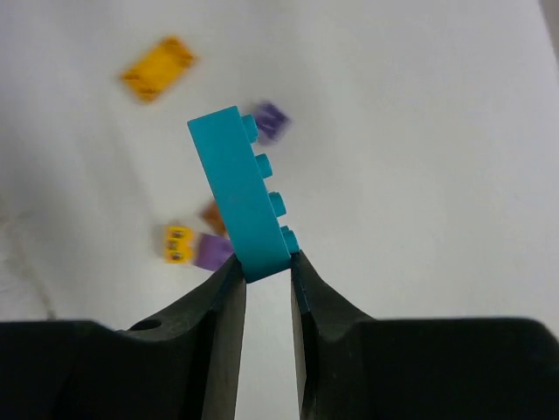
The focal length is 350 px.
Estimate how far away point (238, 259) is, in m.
0.130
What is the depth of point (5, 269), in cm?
28.1
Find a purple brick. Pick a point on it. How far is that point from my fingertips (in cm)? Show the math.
Where the fingertips would meet: pixel (269, 257), depth ≈ 14.9 cm
Purple brick: pixel (214, 248), depth ≈ 32.0 cm
Forward = object depth − fingertip depth = 32.0 − 14.9 = 17.1 cm
Right of the fingertips ≈ -5.7 cm
Down from the fingertips ≈ 1.4 cm
Straight-line distance = √(forward² + right² + down²) = √(17.1² + (-5.7)² + 1.4²) = 18.1 cm
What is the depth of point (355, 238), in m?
0.392
